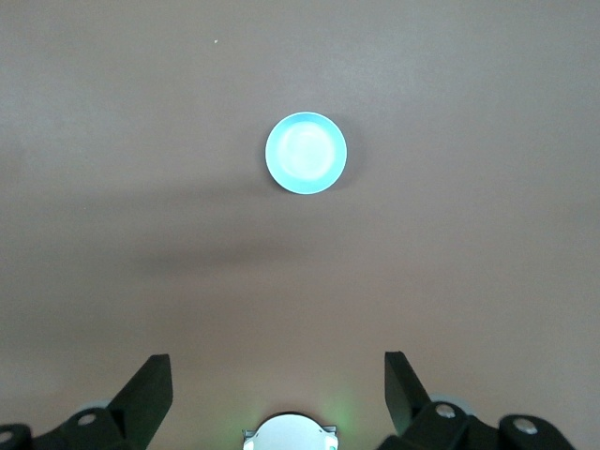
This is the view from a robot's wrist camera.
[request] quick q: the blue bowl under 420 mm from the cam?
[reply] No.
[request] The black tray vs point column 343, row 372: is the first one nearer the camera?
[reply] I don't see any black tray in this image.
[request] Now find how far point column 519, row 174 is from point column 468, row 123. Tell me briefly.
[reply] roughly 124 mm
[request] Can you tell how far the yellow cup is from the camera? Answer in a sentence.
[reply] This photo doesn't show any yellow cup.
